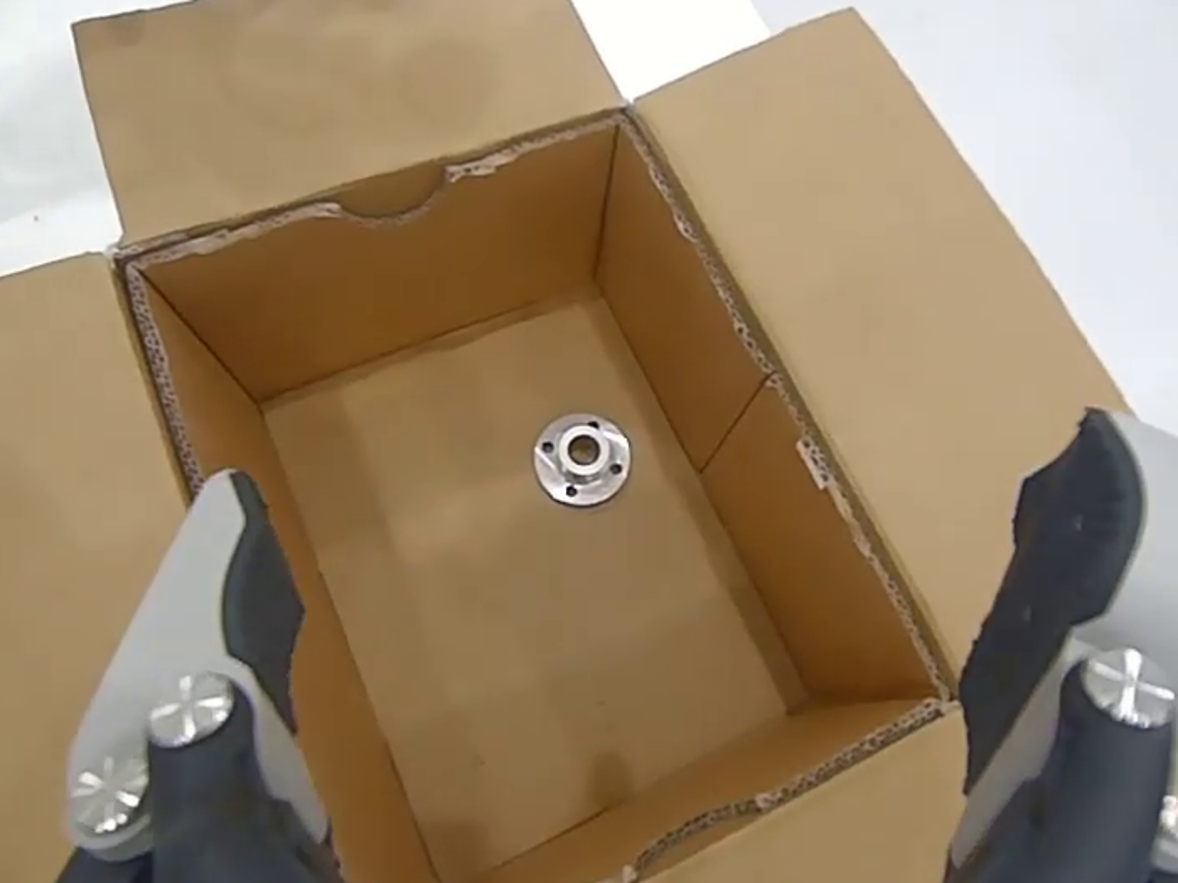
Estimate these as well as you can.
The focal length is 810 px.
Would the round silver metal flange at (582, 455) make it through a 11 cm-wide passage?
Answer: yes
